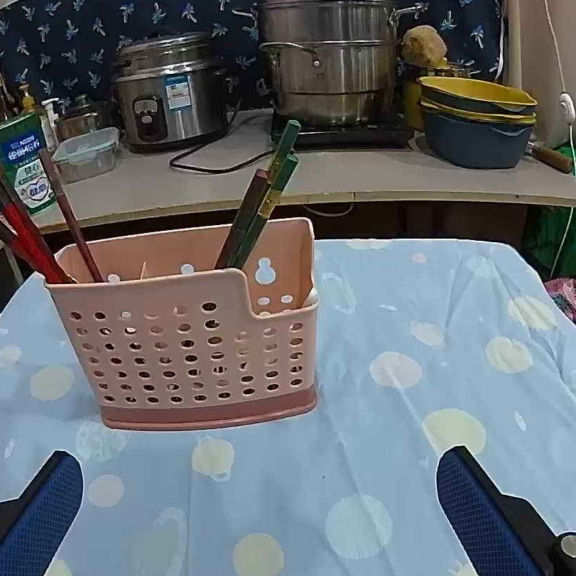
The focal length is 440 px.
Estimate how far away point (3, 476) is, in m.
0.319
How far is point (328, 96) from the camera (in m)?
0.737
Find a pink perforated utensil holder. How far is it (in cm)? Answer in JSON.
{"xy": [192, 344], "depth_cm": 30.1}
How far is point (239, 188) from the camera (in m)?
0.686
